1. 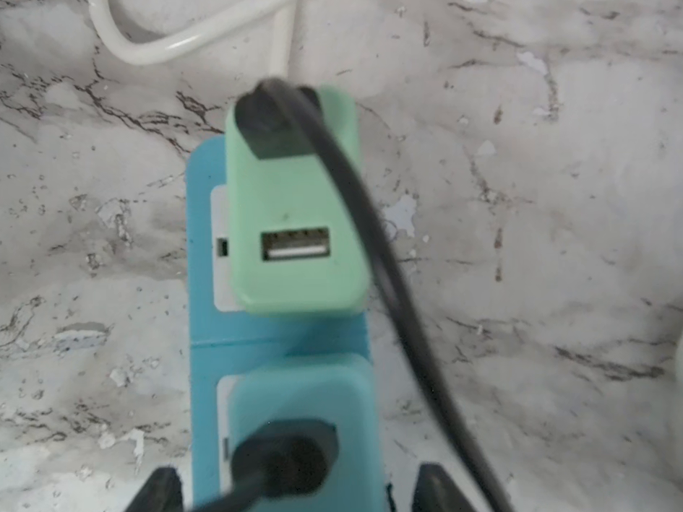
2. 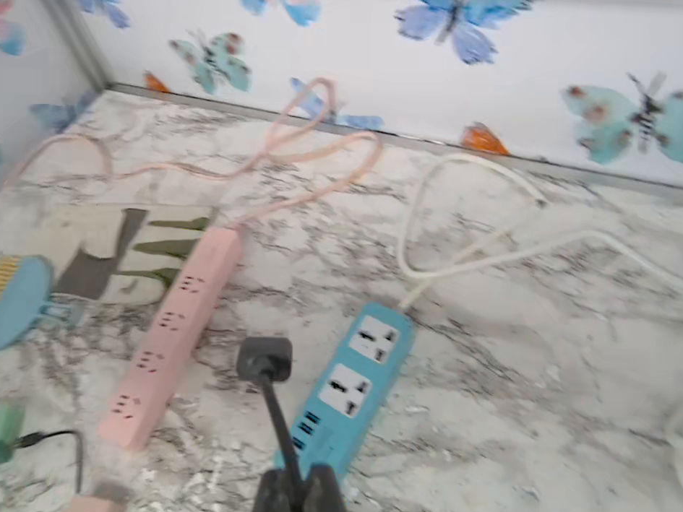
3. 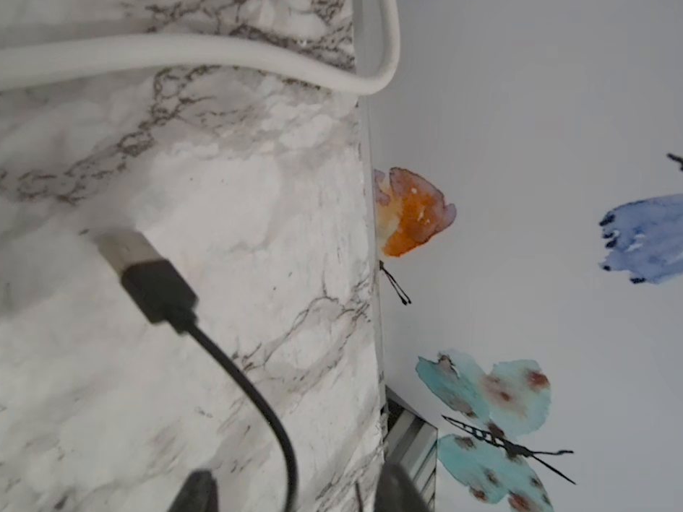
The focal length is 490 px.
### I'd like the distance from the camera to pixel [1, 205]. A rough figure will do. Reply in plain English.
Close to 96 millimeters.

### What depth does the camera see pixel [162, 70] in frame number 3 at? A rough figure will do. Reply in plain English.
It's about 120 millimeters away.

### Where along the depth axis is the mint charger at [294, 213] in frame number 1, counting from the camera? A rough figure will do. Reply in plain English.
Maybe 86 millimeters.

